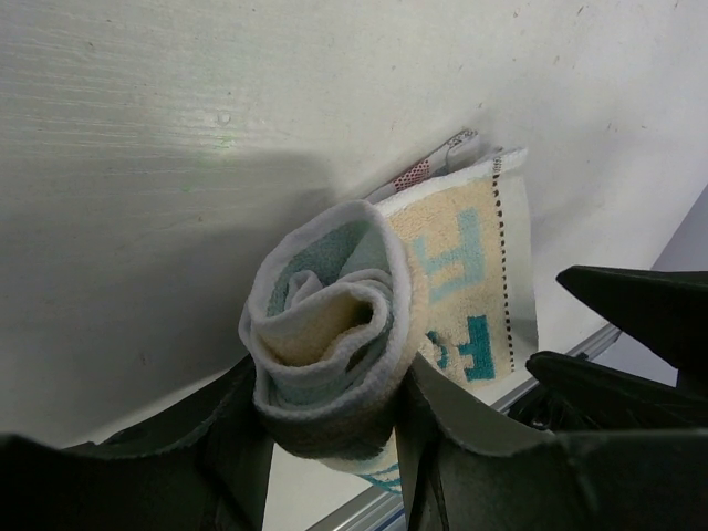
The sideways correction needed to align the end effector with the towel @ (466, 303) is 0.053 m to the right.
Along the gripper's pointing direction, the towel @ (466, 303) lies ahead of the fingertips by 0.029 m.
